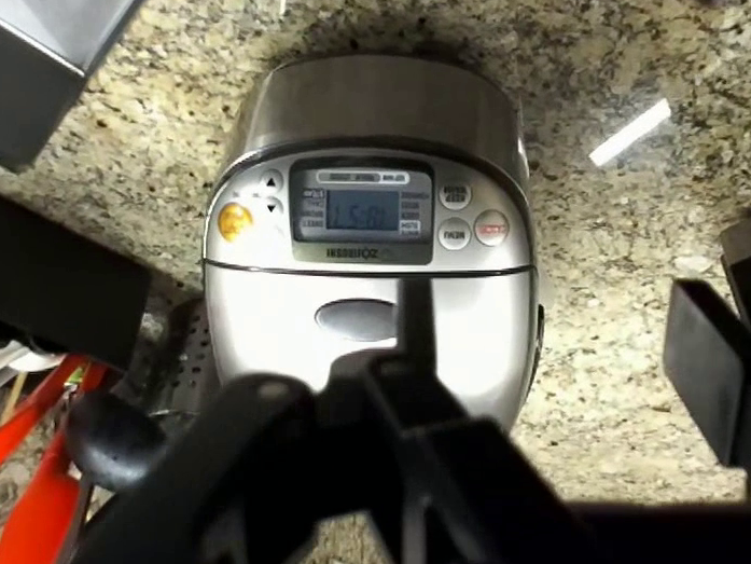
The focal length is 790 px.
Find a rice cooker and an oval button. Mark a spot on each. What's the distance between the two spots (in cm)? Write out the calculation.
Rice cooker: pixel (372, 186), depth ≈ 46.4 cm
Oval button: pixel (358, 320), depth ≈ 48.3 cm
Offset in the image plane ≈ 8.2 cm
Depth offset = 48.3 - 46.4 = 1.9 cm
Straight-line distance = √(offset in the image plane² + depth offset²) = √(8.2² + 1.9²) = 8.4 cm
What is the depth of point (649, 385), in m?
0.86
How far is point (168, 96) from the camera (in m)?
0.61
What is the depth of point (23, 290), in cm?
64.1
